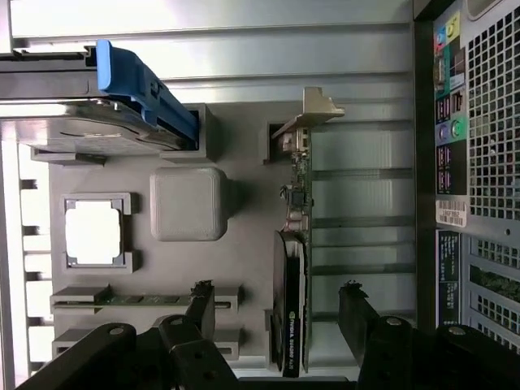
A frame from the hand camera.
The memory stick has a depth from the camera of 0.253 metres.
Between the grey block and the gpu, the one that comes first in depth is the grey block.
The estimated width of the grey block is 0.029 metres.
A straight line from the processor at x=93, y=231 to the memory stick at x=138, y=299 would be 0.064 metres long.
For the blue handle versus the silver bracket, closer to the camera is the blue handle.
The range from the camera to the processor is 0.250 metres.
